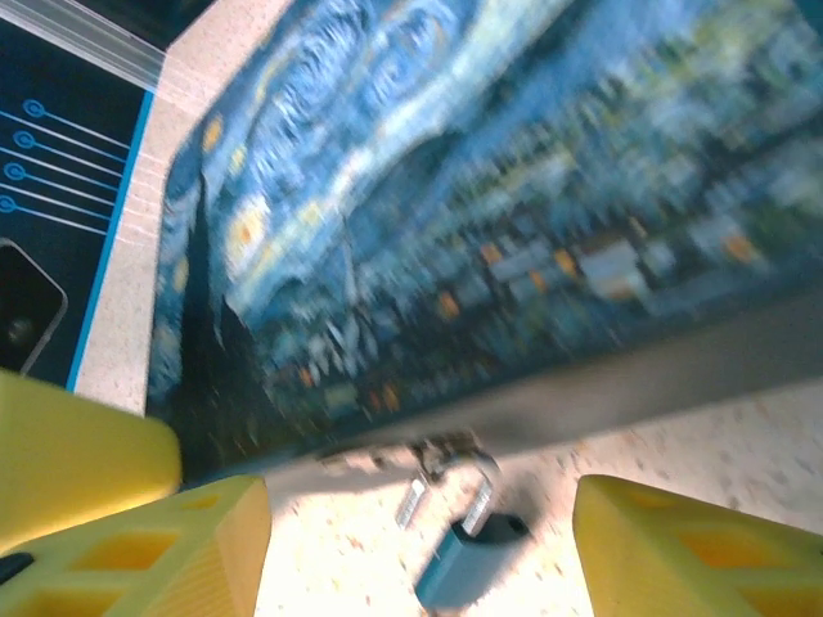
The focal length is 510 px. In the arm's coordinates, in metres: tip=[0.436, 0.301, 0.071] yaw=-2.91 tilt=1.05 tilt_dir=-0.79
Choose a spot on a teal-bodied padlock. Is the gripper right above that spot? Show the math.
Teal-bodied padlock: pixel (481, 543)
Spot straight below the gripper: (568, 502)
Offset right in the image ~ -0.012 m
Offset up in the image ~ -0.009 m
Image right, in the arm's axes = (cos(yaw), sin(yaw)) = (cos(-2.91), sin(-2.91)) = (-0.973, -0.230)
Image up, in the arm's axes = (-sin(yaw), cos(yaw)) = (0.230, -0.973)
Move = offset right * image right + offset up * image up = -0.012 * (-0.973, -0.230) + (-0.009) * (0.230, -0.973) = (0.010, 0.012) m
New position = tip + move = (0.436, 0.301) + (0.010, 0.012) = (0.446, 0.313) m
Distance to move = sqrt(0.010**2 + 0.012**2) = 0.016 m
Lined up (within 0.02 m)? 0.016 < 0.02, so yes
